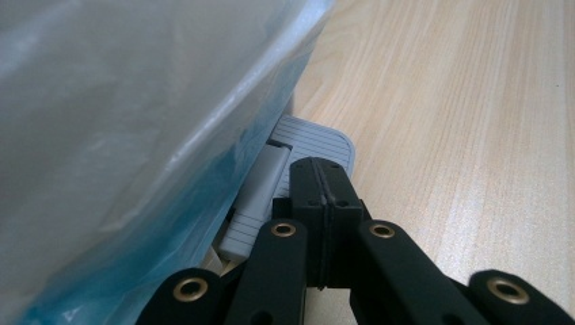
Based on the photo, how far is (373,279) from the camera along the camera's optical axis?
0.06 metres

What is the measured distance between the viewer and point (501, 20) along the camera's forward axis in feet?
0.68

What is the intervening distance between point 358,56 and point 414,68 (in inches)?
1.40

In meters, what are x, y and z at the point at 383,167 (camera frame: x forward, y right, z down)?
(0.137, 0.044, 0.002)

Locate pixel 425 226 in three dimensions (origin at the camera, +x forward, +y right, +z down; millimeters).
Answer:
(118, 55, 26)

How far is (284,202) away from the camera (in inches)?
3.44

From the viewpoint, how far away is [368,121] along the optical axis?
0.512ft

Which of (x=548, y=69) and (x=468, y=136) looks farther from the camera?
(x=548, y=69)

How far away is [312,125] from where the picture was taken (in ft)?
0.45

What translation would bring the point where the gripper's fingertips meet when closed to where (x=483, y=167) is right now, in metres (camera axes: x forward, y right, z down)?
(0.019, 0.079, -0.005)

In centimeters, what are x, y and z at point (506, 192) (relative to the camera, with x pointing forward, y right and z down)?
(12.4, 9.3, 1.3)

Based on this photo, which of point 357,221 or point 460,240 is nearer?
point 357,221

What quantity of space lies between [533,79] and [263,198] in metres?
0.17

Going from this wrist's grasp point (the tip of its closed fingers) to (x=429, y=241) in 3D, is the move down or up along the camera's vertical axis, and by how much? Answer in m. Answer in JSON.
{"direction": "down", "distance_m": 0.023}

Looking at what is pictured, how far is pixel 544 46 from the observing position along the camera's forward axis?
18.4 centimetres

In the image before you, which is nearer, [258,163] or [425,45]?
[258,163]

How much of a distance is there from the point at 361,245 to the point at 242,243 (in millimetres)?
36

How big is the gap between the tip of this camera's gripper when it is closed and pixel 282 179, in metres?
0.01

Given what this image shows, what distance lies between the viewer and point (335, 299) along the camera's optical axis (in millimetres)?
98

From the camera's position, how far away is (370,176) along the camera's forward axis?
0.441ft

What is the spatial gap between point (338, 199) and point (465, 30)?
0.635ft

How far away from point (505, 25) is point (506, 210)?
155 mm

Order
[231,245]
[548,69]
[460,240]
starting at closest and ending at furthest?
[231,245] → [460,240] → [548,69]

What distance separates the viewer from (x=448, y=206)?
122 mm

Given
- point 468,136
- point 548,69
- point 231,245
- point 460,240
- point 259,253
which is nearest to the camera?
point 259,253

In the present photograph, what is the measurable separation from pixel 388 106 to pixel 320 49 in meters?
0.07

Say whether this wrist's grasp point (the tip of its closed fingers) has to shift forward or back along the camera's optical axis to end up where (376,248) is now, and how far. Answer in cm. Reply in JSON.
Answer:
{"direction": "back", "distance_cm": 5.2}
